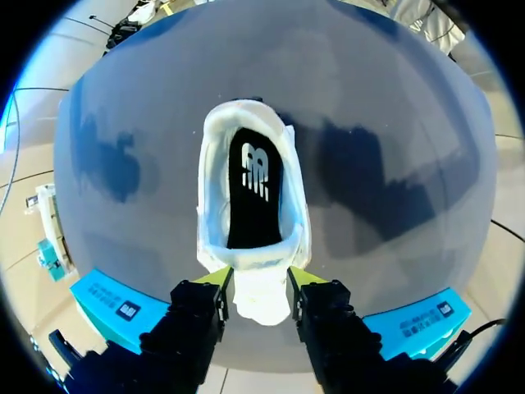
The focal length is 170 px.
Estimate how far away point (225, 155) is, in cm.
16.5
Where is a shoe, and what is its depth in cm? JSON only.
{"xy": [252, 209], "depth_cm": 19.0}
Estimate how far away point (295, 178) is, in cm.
13.3
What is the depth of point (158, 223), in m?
0.254
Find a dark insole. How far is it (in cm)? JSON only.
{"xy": [254, 162], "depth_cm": 17.4}
